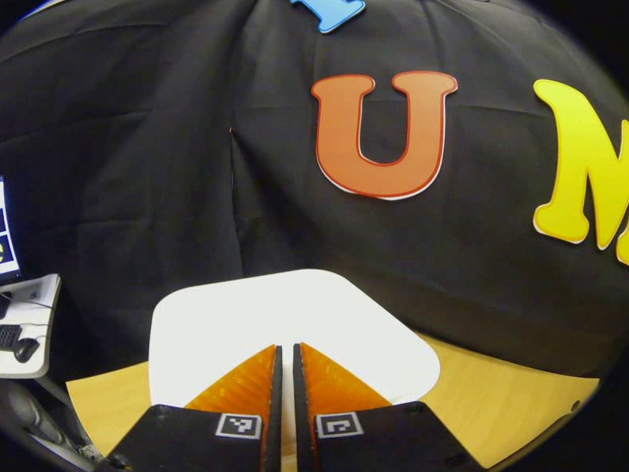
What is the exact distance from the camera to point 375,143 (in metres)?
0.437

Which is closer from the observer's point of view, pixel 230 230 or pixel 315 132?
pixel 315 132

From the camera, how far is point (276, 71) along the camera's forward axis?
50.1 centimetres

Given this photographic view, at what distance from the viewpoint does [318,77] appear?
1.511 ft

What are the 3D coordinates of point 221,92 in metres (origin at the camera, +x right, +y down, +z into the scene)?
(-0.243, -0.451, 0.557)

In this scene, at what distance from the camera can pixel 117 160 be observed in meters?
0.493

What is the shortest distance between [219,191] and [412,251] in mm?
520

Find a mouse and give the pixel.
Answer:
(25, 349)

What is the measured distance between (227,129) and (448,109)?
54.6 centimetres

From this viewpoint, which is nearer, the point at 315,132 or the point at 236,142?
the point at 315,132

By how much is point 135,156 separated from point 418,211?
2.256 feet

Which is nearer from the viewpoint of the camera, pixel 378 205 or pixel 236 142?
pixel 378 205

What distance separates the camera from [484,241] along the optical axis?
1.161ft

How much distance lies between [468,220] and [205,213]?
629 mm

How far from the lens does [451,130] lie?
0.346 metres

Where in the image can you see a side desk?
[41, 299]

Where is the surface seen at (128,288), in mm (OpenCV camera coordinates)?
(-570, 181, 609)

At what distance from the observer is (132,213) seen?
1.840 ft

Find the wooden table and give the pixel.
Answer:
(499, 405)

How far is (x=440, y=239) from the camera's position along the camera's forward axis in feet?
1.337

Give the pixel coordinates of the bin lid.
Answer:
[231,322]
